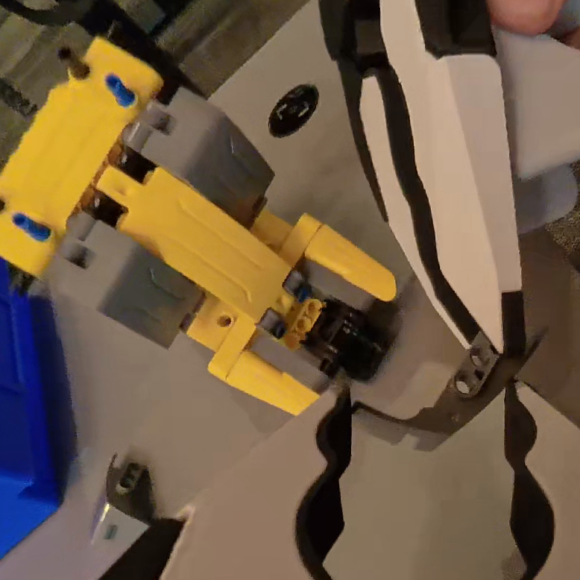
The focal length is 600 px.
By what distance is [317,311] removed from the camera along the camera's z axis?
9.46 inches

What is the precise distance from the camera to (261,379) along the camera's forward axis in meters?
0.232

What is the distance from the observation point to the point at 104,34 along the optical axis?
5.209 ft

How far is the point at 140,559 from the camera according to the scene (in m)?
0.085

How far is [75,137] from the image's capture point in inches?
8.64

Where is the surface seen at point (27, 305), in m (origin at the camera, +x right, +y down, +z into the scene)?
(-0.163, 0.020, 0.450)

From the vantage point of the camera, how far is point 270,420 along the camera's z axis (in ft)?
0.881

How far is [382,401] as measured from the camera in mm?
233

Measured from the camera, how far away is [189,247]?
0.213m

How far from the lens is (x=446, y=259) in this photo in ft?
0.495
